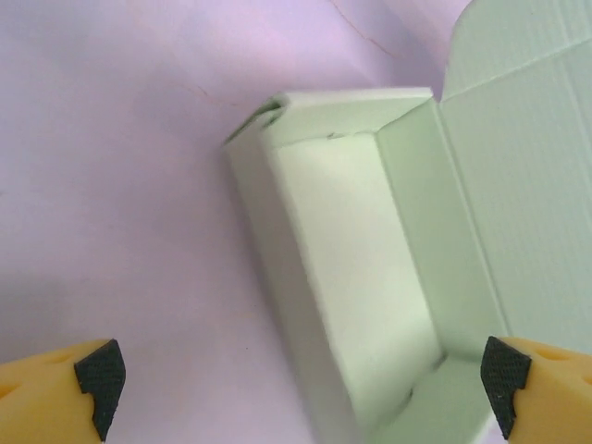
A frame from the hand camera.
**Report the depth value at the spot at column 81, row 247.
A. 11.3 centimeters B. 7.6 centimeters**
A

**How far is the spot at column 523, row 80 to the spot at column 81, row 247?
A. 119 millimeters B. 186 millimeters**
B

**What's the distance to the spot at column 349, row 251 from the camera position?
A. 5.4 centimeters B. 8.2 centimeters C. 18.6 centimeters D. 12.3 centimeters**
C

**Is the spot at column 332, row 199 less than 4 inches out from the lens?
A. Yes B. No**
B

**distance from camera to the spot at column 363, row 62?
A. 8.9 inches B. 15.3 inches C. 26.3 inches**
A

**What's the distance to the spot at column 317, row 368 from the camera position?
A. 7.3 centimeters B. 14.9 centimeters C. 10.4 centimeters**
B

